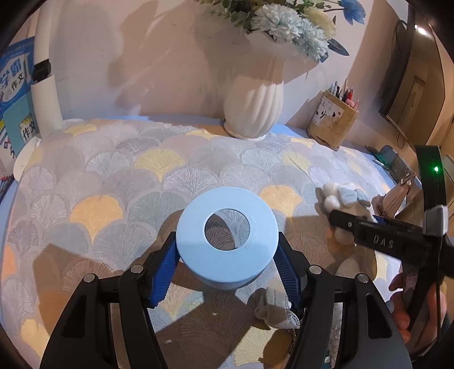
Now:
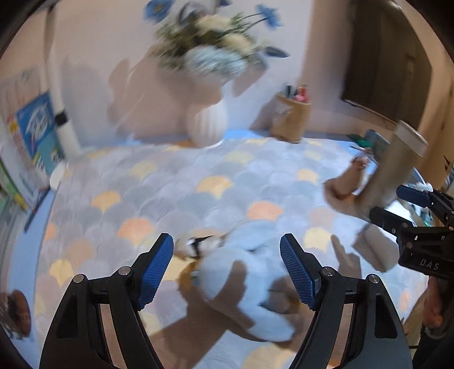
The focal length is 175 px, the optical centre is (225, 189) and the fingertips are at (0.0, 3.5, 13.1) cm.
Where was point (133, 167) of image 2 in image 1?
[143, 154]
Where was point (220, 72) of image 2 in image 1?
[299, 46]
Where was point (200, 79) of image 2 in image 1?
[270, 45]
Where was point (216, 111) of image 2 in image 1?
[276, 93]
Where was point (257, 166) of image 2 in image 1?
[318, 176]
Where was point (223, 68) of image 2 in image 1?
[306, 42]
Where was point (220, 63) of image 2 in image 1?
[304, 34]
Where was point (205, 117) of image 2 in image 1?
[262, 98]
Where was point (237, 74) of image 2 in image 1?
[320, 55]
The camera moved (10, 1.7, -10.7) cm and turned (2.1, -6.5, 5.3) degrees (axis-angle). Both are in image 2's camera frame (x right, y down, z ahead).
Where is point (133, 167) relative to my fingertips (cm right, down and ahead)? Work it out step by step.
Match in image 1: (143, 154)
Lens distortion: too large to triangulate
Depth: about 30.4 cm
Right of the camera: about -17.8 cm
Down from the camera: about -4.3 cm
From the fingertips = (right, down, depth) - fingertips = (-17.8, -4.3, 30.4) - (0.0, 3.5, 13.1) = (-17.8, -7.8, 17.3) cm
Is that point where the fingertips would close? no
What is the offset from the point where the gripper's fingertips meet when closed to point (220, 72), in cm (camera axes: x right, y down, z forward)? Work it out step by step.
Match in image 1: (299, 46)
Lens distortion: too large to triangulate
Depth: about 24.6 cm
Right of the camera: about -0.8 cm
Down from the camera: about -19.6 cm
From the fingertips = (right, down, depth) - fingertips = (-0.8, -19.6, 24.6) - (0.0, 3.5, 13.1) = (-0.8, -23.1, 11.5) cm
Is that point where the fingertips would close? no
